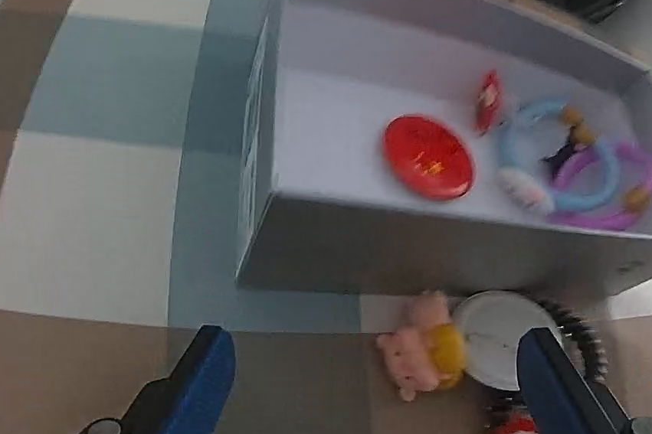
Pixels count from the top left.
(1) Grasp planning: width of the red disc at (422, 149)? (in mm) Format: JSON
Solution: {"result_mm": 42}
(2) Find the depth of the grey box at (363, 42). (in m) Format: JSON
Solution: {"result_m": 0.179}
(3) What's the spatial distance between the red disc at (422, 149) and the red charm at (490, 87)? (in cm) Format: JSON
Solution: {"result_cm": 4.6}
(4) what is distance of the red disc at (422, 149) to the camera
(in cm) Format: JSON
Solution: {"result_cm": 19.0}
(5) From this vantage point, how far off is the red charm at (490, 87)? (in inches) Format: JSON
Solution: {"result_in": 7.9}
